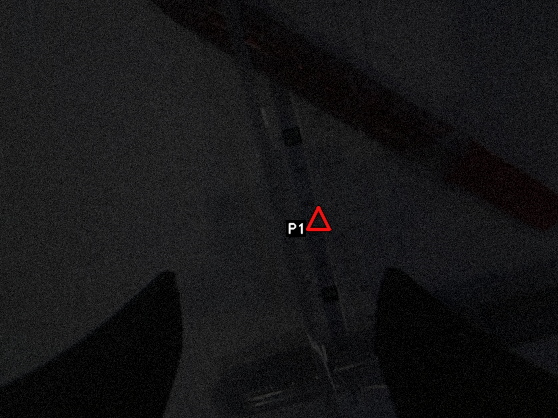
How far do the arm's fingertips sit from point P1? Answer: Looks like 2.2cm.
